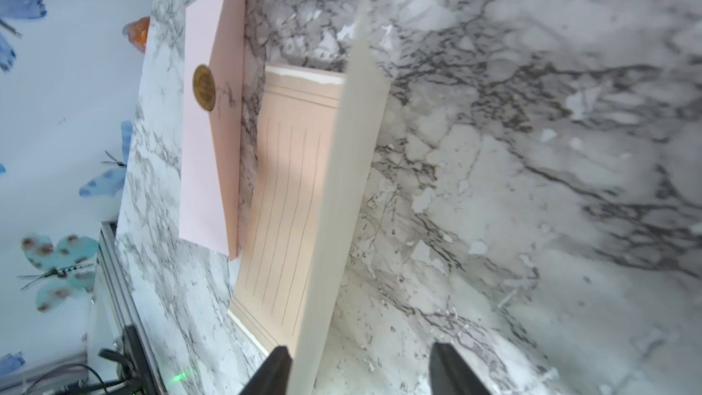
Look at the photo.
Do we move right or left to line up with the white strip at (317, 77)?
Left

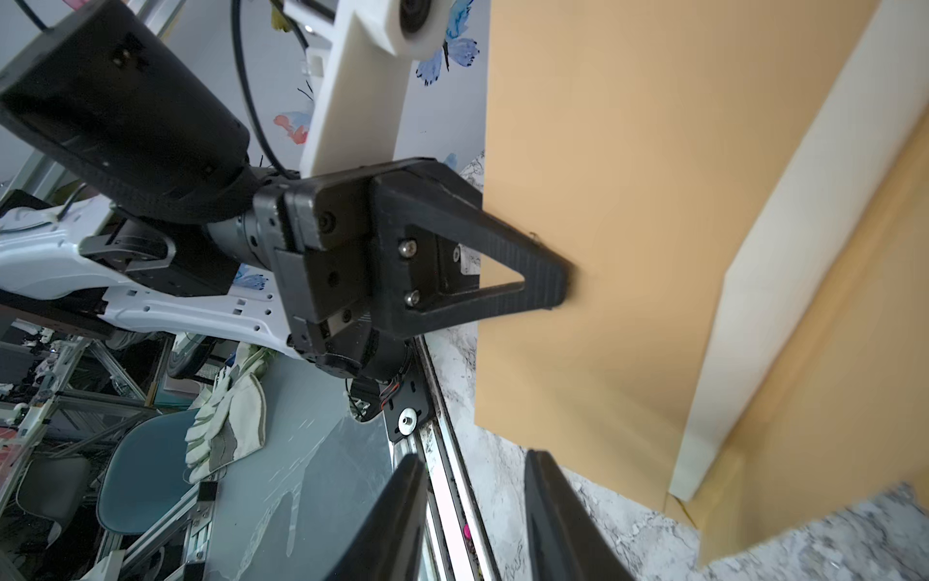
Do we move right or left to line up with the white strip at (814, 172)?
Right

